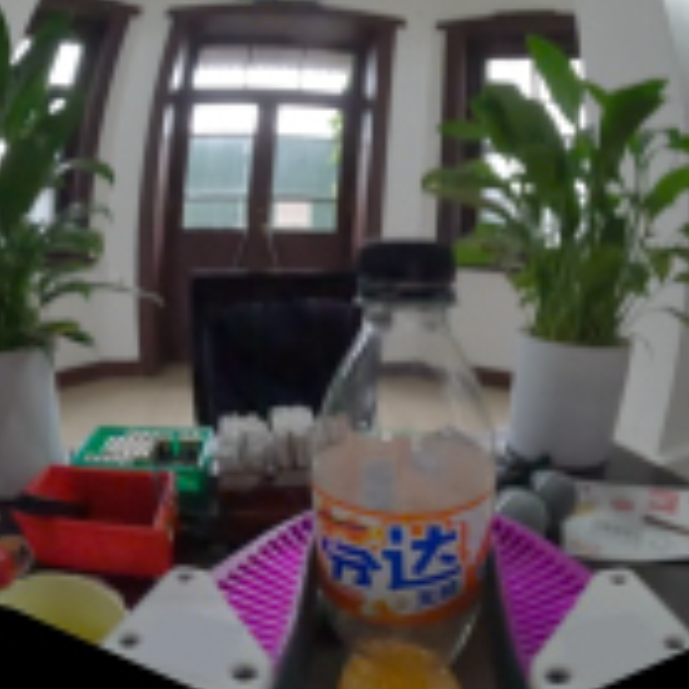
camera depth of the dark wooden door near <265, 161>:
348 cm
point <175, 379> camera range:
325 cm
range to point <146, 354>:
327 cm
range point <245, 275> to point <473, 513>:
90 cm
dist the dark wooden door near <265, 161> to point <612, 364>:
359 cm
